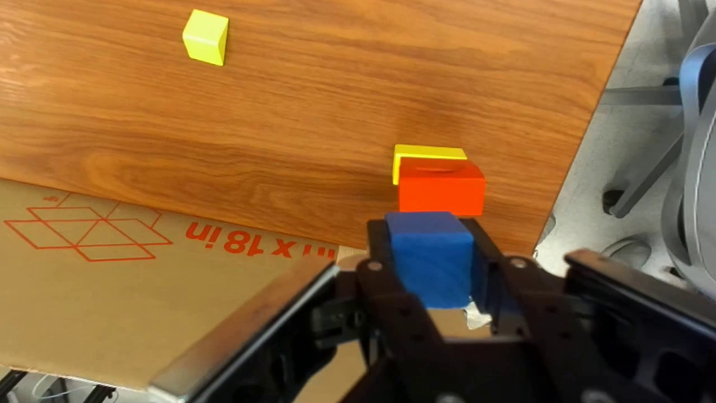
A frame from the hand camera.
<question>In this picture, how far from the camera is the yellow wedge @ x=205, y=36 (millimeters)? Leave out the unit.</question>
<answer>336</answer>
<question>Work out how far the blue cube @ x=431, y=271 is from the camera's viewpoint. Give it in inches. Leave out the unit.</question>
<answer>6.1</answer>
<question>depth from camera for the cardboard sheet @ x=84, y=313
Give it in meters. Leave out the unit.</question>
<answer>0.347</answer>
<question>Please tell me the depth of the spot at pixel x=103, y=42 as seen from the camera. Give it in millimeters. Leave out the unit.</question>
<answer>362</answer>
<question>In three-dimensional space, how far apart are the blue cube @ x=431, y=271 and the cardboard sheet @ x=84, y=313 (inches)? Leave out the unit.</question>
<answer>13.0</answer>
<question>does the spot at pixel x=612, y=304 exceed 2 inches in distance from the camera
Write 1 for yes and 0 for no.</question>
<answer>1</answer>
